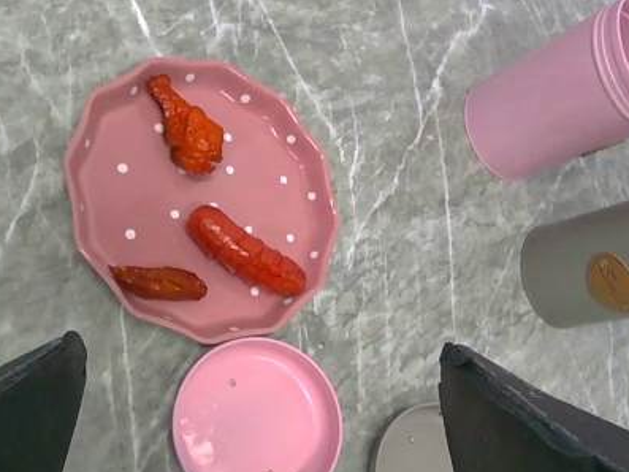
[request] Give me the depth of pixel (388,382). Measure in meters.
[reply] 0.485
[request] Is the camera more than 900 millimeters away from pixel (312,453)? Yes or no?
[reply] no
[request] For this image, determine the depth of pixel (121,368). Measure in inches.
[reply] 14.8
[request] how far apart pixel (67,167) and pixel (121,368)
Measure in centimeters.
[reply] 12.6
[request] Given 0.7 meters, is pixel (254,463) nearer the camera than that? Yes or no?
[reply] yes
